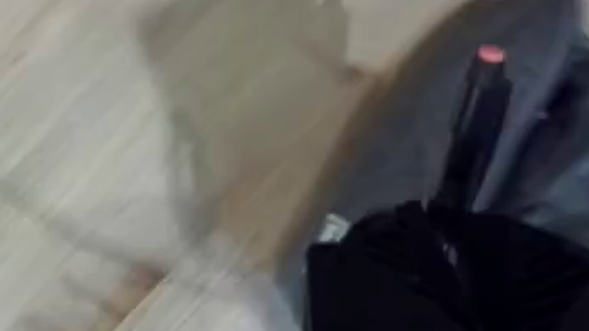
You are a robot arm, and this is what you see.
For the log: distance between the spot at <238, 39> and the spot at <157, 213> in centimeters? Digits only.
11.0

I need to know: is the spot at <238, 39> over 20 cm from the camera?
yes

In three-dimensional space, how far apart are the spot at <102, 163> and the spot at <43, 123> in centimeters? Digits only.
3.8

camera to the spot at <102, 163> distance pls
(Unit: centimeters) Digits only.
34.7

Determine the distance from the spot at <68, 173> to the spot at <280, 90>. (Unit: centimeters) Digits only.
12.8

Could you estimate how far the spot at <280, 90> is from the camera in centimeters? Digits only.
35.8

